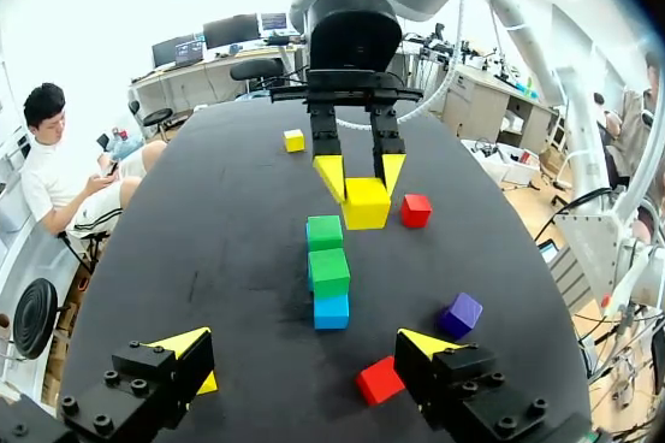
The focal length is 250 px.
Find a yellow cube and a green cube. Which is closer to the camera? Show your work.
Yellow cube: pixel (367, 204), depth ~ 17.8 cm
Green cube: pixel (330, 273), depth ~ 20.2 cm
Comparison: 17.8 < 20.2
Answer: yellow cube
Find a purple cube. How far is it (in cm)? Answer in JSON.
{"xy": [457, 319], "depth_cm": 19.6}
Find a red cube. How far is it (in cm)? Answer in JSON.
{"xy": [415, 210], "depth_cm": 28.8}
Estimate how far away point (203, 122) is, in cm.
58.9
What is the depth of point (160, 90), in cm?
234.2
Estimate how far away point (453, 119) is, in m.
1.639
